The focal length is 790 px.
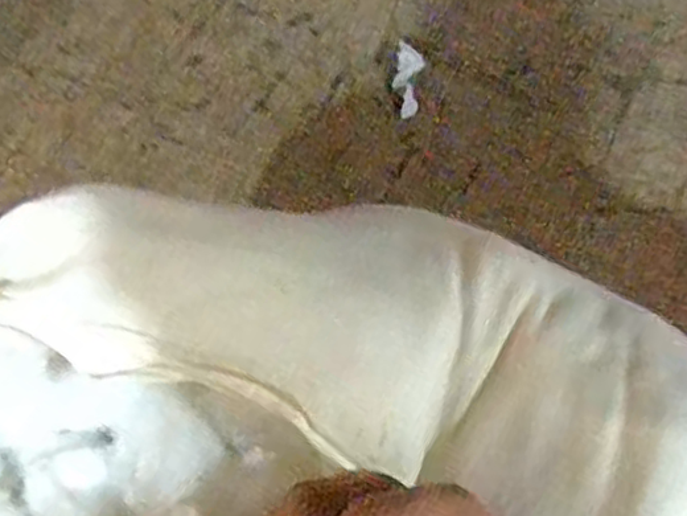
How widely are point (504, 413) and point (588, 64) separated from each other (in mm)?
787

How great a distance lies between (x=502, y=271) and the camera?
0.306 meters

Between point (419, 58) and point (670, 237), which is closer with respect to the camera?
point (670, 237)

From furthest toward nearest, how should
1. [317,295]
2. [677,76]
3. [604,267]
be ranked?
[677,76] > [604,267] > [317,295]

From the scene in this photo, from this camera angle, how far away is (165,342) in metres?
0.263

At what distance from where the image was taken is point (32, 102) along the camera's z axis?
3.145 feet

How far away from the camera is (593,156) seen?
895mm

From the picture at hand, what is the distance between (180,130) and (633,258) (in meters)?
0.531

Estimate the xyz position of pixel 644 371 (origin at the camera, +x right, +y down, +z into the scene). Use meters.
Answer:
(0.109, 0.041, 0.283)

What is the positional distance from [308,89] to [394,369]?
2.467 ft

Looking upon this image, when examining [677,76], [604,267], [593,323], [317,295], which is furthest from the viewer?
[677,76]

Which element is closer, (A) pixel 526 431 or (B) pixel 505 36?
(A) pixel 526 431

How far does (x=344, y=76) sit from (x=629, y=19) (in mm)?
374

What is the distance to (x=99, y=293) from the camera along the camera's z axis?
0.265 m

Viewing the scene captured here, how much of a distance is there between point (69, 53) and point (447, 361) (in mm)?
846

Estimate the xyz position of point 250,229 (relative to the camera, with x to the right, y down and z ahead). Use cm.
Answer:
(-3.1, -0.9, 26.5)

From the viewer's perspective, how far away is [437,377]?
10.82 inches

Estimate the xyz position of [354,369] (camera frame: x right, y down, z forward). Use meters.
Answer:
(0.004, 0.036, 0.259)

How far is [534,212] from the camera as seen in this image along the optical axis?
86.7 cm

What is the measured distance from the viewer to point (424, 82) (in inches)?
37.87

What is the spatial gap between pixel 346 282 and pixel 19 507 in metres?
0.134

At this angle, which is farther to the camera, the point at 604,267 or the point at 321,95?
the point at 321,95

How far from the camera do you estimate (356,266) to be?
270 millimetres
